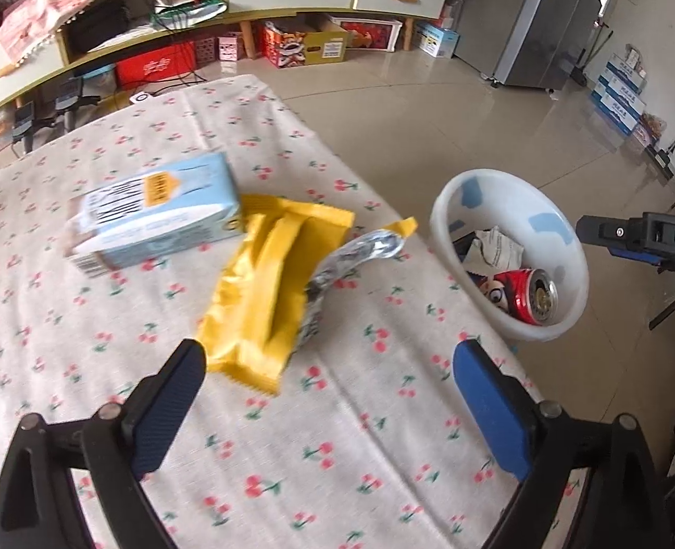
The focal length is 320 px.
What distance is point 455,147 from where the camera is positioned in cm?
84.7

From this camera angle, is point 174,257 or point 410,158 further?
point 410,158

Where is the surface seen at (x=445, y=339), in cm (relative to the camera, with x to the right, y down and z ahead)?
(7.1, 4.3, 19.9)

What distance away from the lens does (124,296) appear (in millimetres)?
171

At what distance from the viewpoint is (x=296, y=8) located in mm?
813

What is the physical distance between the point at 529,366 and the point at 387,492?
540mm

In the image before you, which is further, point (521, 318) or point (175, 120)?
point (175, 120)

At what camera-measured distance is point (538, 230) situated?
1.070 feet

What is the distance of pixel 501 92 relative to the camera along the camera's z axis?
1197 mm

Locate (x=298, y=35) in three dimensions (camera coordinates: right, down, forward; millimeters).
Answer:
(-125, -796, 851)

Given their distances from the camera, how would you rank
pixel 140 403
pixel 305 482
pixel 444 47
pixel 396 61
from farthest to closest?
pixel 444 47 → pixel 396 61 → pixel 305 482 → pixel 140 403

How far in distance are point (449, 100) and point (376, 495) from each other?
1.223m

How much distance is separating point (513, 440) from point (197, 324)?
6.54 inches

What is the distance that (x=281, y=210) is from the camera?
0.201 m

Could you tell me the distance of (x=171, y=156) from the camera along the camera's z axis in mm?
230

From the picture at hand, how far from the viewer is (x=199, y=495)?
12.6 centimetres

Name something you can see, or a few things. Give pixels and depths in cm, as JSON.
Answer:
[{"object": "yellow snack wrapper", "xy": [264, 293], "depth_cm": 16.3}, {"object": "white trash bin", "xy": [571, 262], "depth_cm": 28.4}, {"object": "table", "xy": [259, 491], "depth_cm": 13.4}, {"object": "pale blue carton", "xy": [160, 215], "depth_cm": 16.1}, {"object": "red drink can", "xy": [524, 293], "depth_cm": 22.7}]

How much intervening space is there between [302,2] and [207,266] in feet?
3.621
